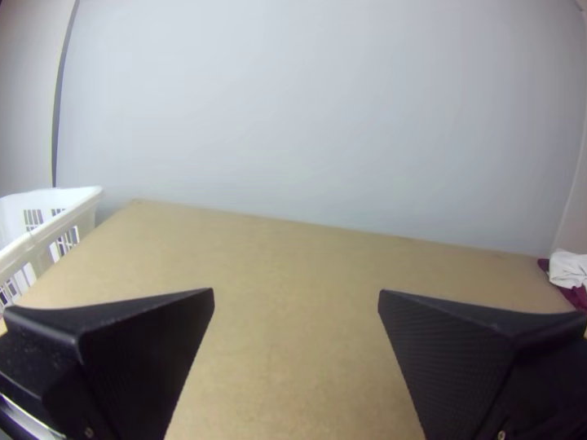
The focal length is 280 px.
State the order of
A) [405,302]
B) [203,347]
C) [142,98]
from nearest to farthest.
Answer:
[405,302]
[203,347]
[142,98]

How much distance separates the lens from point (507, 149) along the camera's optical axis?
25.40 inches

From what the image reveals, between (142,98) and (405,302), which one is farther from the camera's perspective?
(142,98)

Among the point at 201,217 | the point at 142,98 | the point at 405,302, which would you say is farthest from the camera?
the point at 142,98

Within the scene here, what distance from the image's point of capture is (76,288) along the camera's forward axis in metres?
0.23

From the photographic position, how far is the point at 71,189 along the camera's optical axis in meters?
0.43

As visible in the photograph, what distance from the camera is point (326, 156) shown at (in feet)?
2.06

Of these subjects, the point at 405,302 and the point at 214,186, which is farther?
the point at 214,186

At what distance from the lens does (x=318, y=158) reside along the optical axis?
630 millimetres

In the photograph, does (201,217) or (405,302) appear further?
(201,217)

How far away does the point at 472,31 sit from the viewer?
519 millimetres

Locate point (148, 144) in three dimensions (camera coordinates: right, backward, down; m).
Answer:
(-0.348, -0.598, -0.183)

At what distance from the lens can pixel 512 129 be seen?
621 millimetres

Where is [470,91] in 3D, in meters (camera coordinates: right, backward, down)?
(0.460, -0.575, -0.339)

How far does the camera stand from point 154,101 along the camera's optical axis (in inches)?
22.33

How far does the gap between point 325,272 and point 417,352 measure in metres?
0.31

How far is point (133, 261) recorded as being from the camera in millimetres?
311

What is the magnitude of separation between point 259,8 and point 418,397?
700 mm

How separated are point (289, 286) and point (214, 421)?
199 millimetres

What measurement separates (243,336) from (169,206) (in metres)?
0.34

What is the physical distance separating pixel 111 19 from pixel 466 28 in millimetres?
939

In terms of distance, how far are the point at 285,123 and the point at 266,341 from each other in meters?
0.48

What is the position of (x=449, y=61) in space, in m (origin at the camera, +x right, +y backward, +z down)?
(0.392, -0.548, -0.403)
